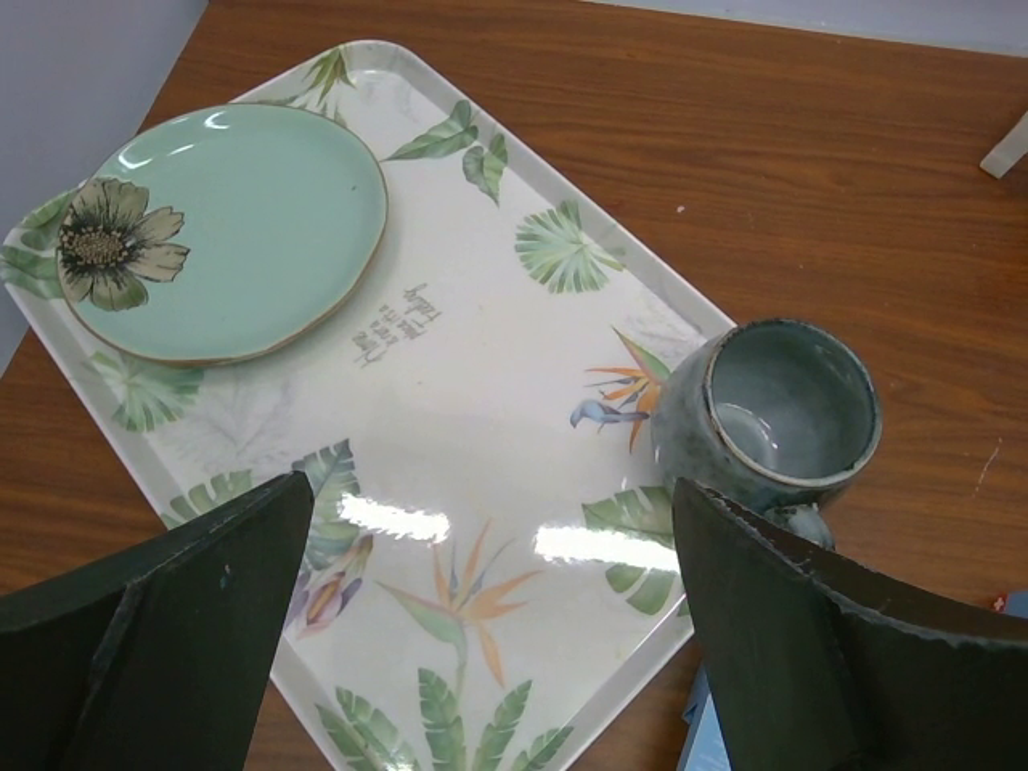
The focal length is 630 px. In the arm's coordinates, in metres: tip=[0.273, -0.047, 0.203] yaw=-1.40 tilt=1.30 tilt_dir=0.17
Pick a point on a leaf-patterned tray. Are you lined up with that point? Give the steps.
Leaf-patterned tray: pixel (487, 598)
Spot straight below the gripper: (499, 601)
Error right in the image ~ -0.006 m
Error up in the image ~ 0.001 m
Image right, in the arm's axes = (cos(yaw), sin(yaw)) = (cos(-1.40), sin(-1.40)) = (0.170, -0.985)
Image up, in the arm's axes = (-sin(yaw), cos(yaw)) = (0.985, 0.170)
Move = error right * image right + error up * image up = -0.006 * (0.170, -0.985) + 0.001 * (0.985, 0.170) = (0.000, 0.006) m
Target = tip + move = (0.273, -0.047) + (0.000, 0.006) = (0.273, -0.041) m
Distance to move = sqrt(0.000**2 + 0.006**2) = 0.006 m
Lined up (within 0.02 m)? 0.006 < 0.02, so yes
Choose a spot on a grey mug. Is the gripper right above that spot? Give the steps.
Grey mug: pixel (768, 416)
Spot straight below the gripper: (499, 601)
Error right in the image ~ 0.147 m
Error up in the image ~ 0.094 m
Image right, in the arm's axes = (cos(yaw), sin(yaw)) = (cos(-1.40), sin(-1.40)) = (0.170, -0.985)
Image up, in the arm's axes = (-sin(yaw), cos(yaw)) = (0.985, 0.170)
Move = error right * image right + error up * image up = 0.147 * (0.170, -0.985) + 0.094 * (0.985, 0.170) = (0.118, -0.129) m
Target = tip + move = (0.273, -0.047) + (0.118, -0.129) = (0.391, -0.176) m
Distance to move = sqrt(0.118**2 + (-0.129)**2) = 0.175 m
Lined up (within 0.02 m)? 0.175 >= 0.02, so no
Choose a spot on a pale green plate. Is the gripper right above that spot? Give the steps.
Pale green plate: pixel (230, 225)
Spot straight below the gripper: (499, 601)
Error right in the image ~ -0.173 m
Error up in the image ~ 0.225 m
Image right, in the arm's axes = (cos(yaw), sin(yaw)) = (cos(-1.40), sin(-1.40)) = (0.170, -0.985)
Image up, in the arm's axes = (-sin(yaw), cos(yaw)) = (0.985, 0.170)
Move = error right * image right + error up * image up = -0.173 * (0.170, -0.985) + 0.225 * (0.985, 0.170) = (0.192, 0.209) m
Target = tip + move = (0.273, -0.047) + (0.192, 0.209) = (0.465, 0.162) m
Distance to move = sqrt(0.192**2 + 0.209**2) = 0.284 m
Lined up (within 0.02 m)? 0.284 >= 0.02, so no
